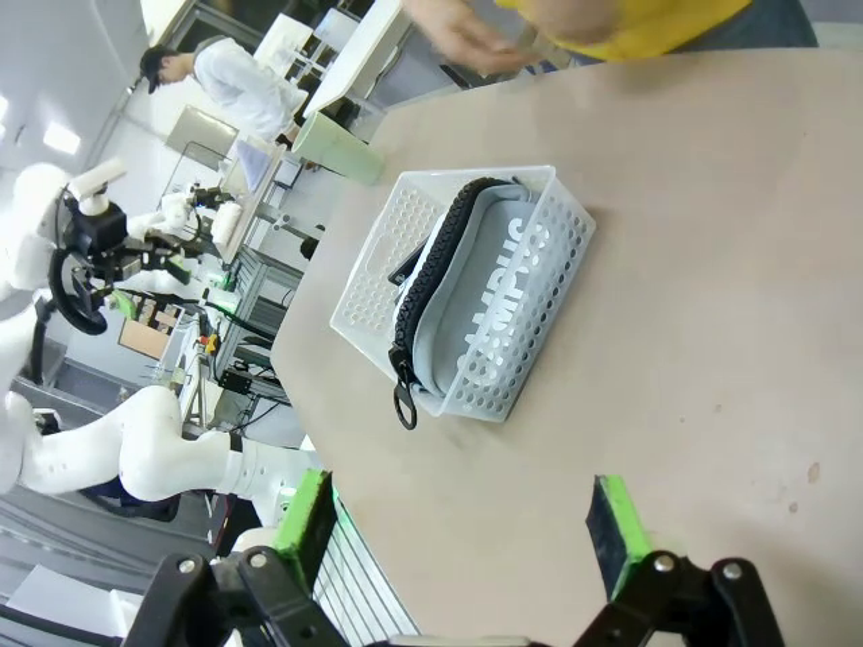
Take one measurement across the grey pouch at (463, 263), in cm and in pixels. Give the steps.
Real size ≈ 21.7 cm
Edges: (395, 409), (502, 181)
Apparent size = √((502 - 395)² + (409 - 181)²) = 252 px
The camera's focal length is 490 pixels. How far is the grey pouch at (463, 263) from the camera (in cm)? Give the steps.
Distance from the camera = focal length × real size / apparent size = 490 × 21.7 / 252 = 42.2 cm
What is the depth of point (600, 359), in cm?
35.1
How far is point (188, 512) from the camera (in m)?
3.165
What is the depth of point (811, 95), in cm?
25.4
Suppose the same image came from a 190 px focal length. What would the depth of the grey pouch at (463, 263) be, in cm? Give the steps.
Distance from the camera = focal length × real size / apparent size = 190 × 21.7 / 252 = 16.4 cm
